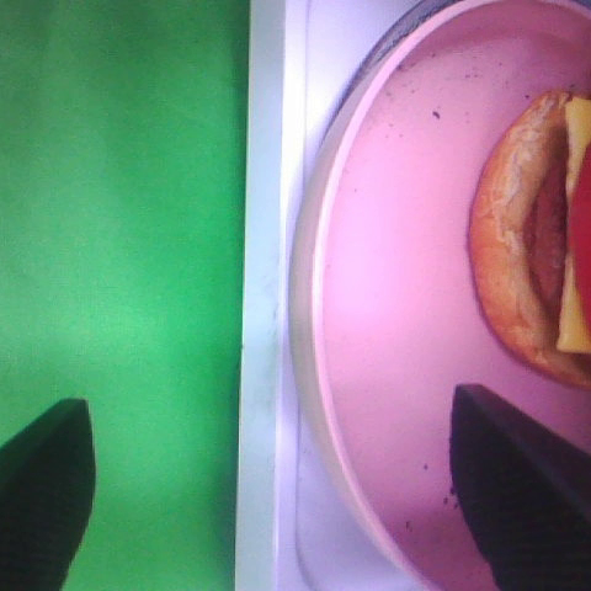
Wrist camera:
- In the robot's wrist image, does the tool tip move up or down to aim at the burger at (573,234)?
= up
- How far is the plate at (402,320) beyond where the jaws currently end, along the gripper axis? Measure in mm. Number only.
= 97
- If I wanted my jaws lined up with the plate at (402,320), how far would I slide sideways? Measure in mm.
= right by 50
